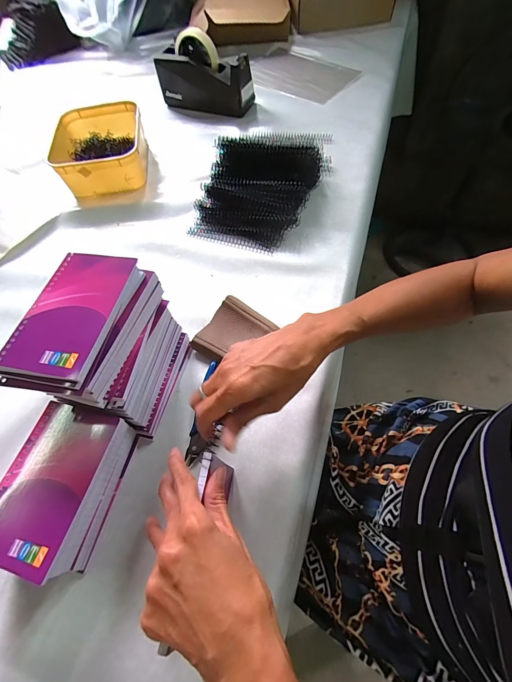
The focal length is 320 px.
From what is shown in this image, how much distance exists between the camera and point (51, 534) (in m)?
0.257

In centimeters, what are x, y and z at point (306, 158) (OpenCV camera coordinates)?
(7.9, -28.5, 49.2)

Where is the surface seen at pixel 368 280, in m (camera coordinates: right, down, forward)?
(0.538, -0.289, 1.506)

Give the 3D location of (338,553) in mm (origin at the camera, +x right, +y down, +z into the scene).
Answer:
(102, 264, 392)

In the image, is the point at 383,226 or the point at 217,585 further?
the point at 383,226

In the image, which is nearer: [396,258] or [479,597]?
[479,597]

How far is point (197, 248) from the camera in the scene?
19.82 inches

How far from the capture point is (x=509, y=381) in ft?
4.071

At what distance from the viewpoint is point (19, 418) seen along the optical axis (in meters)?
0.382

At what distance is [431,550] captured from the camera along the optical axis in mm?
297

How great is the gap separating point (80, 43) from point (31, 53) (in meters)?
0.141

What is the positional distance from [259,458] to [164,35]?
118.7 cm

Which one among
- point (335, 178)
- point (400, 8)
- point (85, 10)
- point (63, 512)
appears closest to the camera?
point (63, 512)

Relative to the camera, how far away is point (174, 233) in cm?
52.4

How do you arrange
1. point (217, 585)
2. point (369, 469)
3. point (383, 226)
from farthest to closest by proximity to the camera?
point (383, 226)
point (369, 469)
point (217, 585)

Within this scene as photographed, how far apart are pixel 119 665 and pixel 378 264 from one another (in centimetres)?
161.1

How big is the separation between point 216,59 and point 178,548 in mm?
854

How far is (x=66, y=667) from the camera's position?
26.3cm

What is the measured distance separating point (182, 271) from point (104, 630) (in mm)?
420

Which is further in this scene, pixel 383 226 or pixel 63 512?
pixel 383 226

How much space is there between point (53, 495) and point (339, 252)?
453 millimetres

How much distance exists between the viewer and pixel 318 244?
1.622ft

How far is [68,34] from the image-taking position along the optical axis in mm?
879
